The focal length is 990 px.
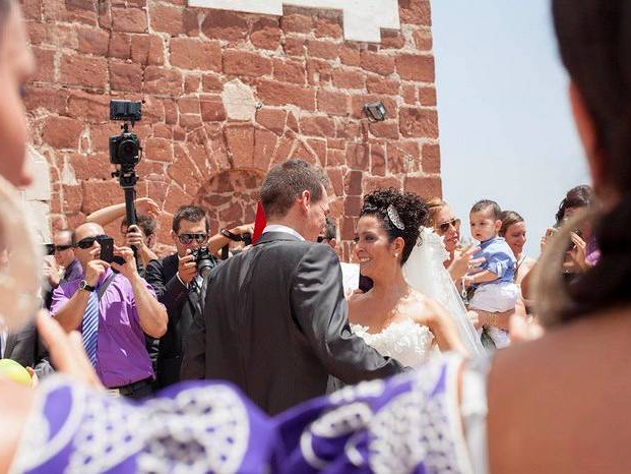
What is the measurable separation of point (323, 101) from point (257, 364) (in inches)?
261

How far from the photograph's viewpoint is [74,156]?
905 centimetres

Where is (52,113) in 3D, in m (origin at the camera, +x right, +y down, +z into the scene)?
(-2.38, -1.12, 8.95)

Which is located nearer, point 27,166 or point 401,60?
point 27,166

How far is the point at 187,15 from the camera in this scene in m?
9.69

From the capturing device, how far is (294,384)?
4.09 metres

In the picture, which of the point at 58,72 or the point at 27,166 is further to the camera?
the point at 58,72

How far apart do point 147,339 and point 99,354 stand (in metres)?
0.46

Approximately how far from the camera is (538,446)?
1.06 m

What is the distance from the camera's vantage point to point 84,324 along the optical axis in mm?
6003

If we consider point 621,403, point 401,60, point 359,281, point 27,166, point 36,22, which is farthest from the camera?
point 401,60

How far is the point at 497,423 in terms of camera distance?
1.10 m

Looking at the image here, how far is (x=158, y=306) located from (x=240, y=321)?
1747mm

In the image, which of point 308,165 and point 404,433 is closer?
point 404,433

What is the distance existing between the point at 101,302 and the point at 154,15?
4.23m

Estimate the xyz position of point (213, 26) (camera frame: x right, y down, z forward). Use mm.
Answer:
(-1010, -2085, 9845)

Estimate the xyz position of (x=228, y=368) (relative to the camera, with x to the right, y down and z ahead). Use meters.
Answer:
(-0.38, 0.58, 4.33)

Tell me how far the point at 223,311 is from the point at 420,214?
1510 millimetres

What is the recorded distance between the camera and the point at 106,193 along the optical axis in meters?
9.14

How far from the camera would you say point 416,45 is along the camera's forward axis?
11.2m

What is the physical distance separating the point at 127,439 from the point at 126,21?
8709 mm

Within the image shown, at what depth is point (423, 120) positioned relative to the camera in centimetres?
1119

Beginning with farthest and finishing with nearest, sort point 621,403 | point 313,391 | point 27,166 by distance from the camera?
1. point 313,391
2. point 27,166
3. point 621,403
